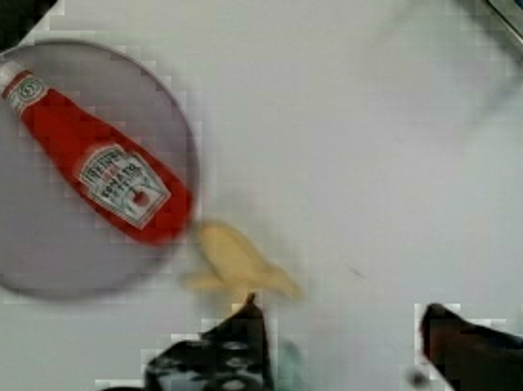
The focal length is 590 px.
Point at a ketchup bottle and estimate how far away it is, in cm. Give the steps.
Location: (134, 190)
Edge pixels: (66, 177), (109, 126)
Span in pixels = sqrt((109 - 66)^2 + (177 - 126)^2) = 67 px
Physical span ≈ 5.9 cm
Distance from the camera = focal length * physical span / span in pixels = 590 * 5.9 / 67 = 52.0 cm
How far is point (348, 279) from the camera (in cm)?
57.4
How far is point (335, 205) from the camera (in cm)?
57.4
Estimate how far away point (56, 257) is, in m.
0.54
